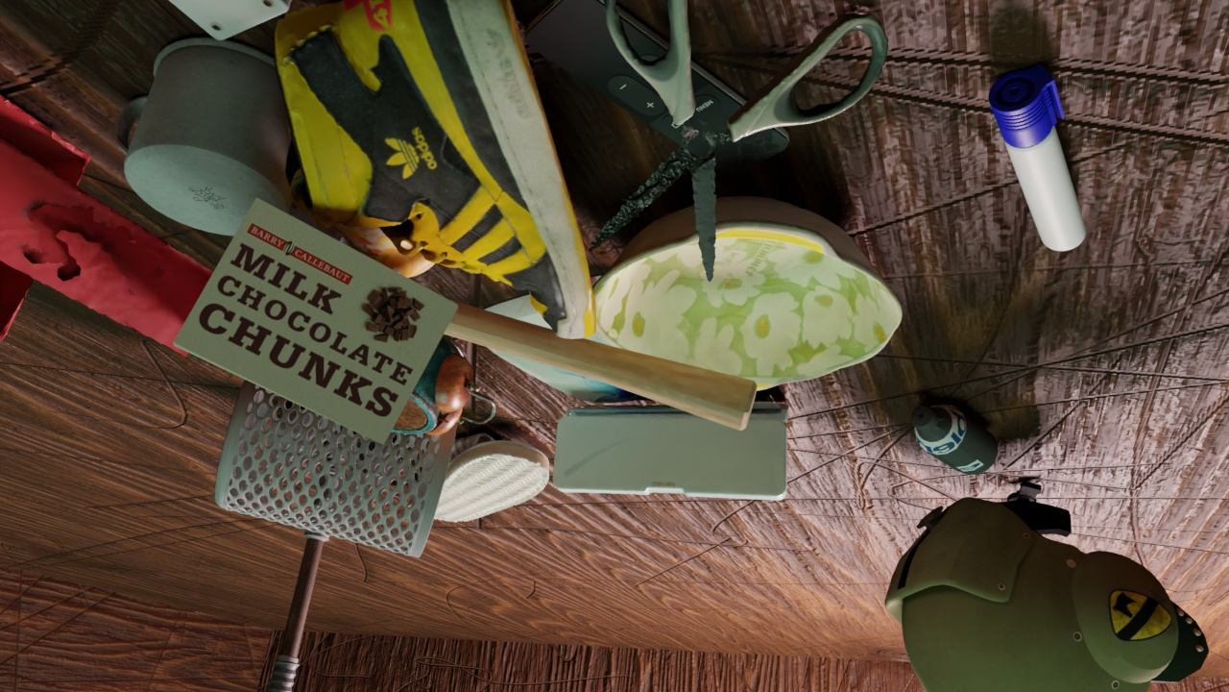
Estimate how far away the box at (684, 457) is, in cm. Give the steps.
Opposite edges: (556, 442), (787, 451)
Physical size across the line of sight ≈ 20.2 cm
Apparent size = √((787 − 556)² + (451 − 442)²) = 231 px
Focal length ≈ 880 px
Depth = focal length × physical size / apparent size = 880 × 20.2 / 231 = 77.0 cm
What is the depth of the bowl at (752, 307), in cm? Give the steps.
Opposite edges: (624, 248), (897, 328)
Physical size across the line of sight ≈ 18.0 cm
Apparent size = √((897 − 624)² + (328 − 248)²) = 284 px
Depth = focal length × physical size / apparent size = 880 × 18.0 / 284 = 55.8 cm
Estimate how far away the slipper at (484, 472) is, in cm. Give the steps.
Opposite edges: (444, 478), (549, 477)
Physical size across the line of sight ≈ 12.1 cm
Apparent size = √((549 − 444)² + (478 − 477)²) = 105 px
Depth = focal length × physical size / apparent size = 880 × 12.1 / 105 = 101.4 cm
